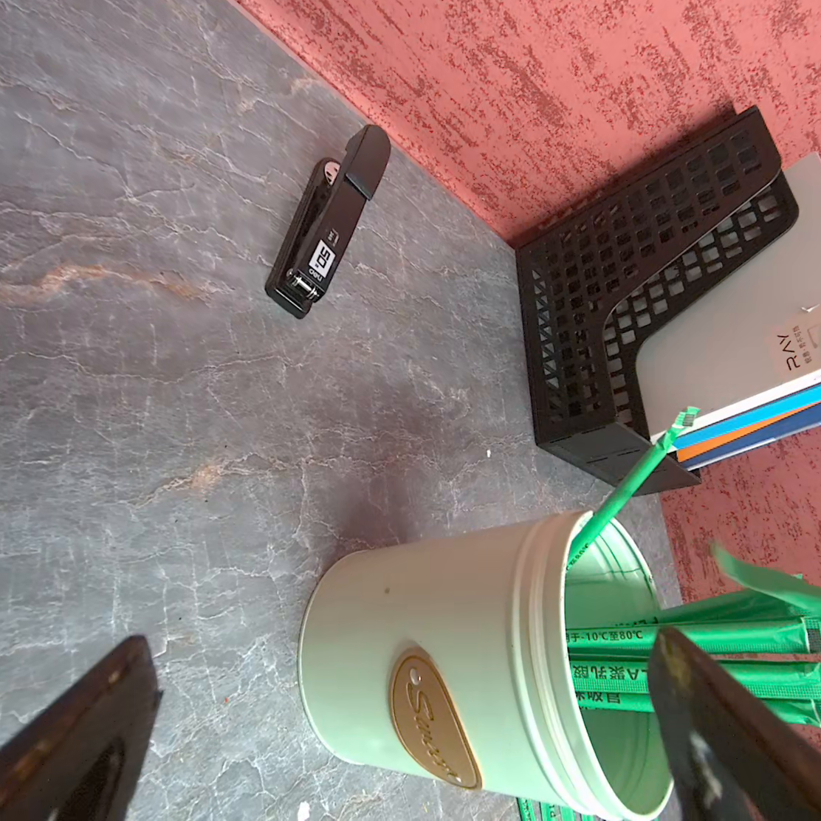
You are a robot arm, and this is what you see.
Q1. If someone denied that the black stapler is farther from the camera than the brown oval badge, would they be wrong or right?
A1. wrong

Q2. Once the picture is rotated 180 degrees, which would have the larger top-origin y pixel value, the brown oval badge or the black stapler?
A2. the black stapler

